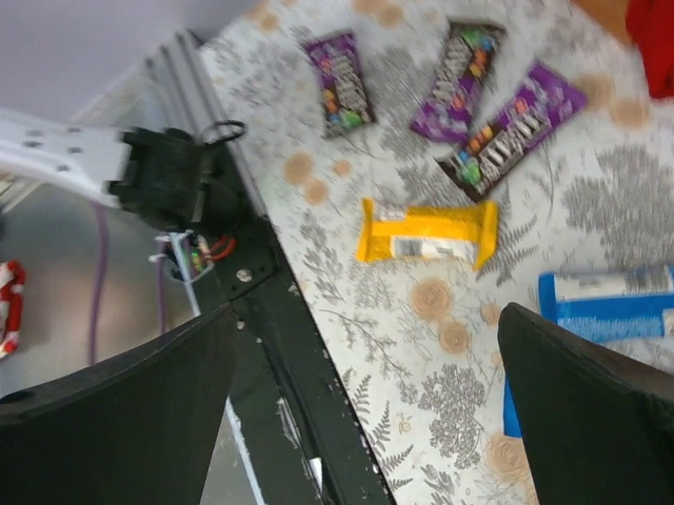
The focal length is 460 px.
gripper close to the glossy purple candy packet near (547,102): should it move right or left to back off? left
Which way, right or left, must a person slide the yellow candy bag near (407,231) in this image to put it in line with the gripper? left
From the glossy purple candy packet, which vertical direction in the image leads to the yellow candy bag near (407,231)? Say up or down. down
Would the gripper's fingertips pass the glossy purple candy packet on a forward move of 400 mm? yes
